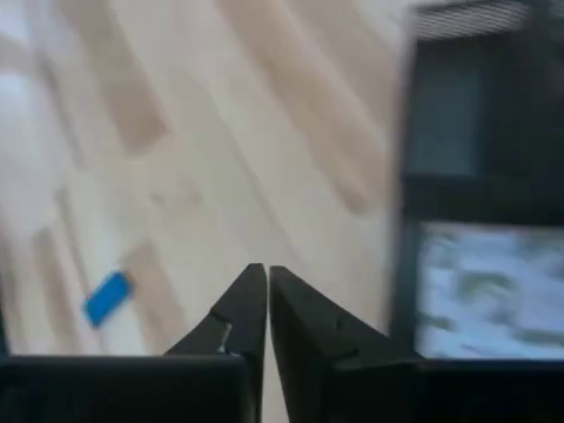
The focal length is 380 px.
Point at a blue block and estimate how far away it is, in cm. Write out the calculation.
Pixel: (107, 297)
Edge pixels: (87, 318), (128, 275)
Size in pixels = √((128 − 87)² + (318 − 275)²) = 59 px
True size ≈ 5.1 cm
Distance from the camera = focal length × true size / size in pixels = 380 × 5.1 / 59 = 32.8 cm
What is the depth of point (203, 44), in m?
0.32
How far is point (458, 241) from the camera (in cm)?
19.6
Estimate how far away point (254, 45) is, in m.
0.30
